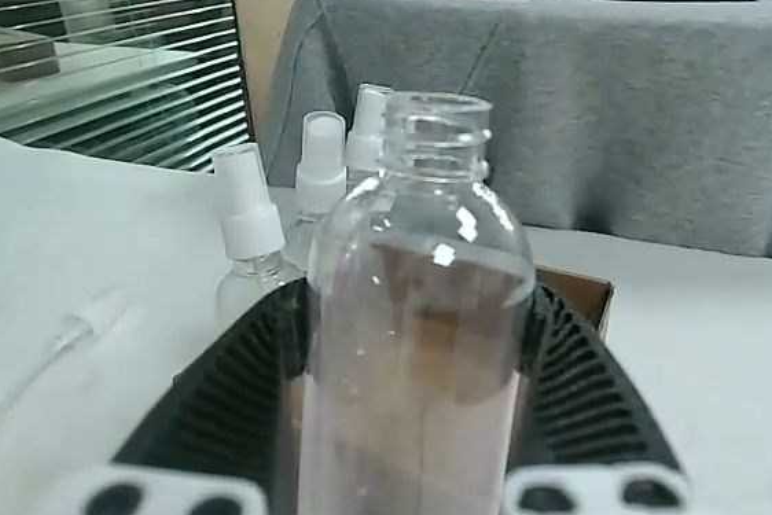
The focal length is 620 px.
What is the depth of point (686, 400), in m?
0.313
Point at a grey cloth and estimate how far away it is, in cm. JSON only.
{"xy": [669, 124], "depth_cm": 40.8}
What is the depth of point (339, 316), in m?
0.116
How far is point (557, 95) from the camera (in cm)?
42.0
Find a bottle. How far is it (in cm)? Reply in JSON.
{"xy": [422, 268], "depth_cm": 11.0}
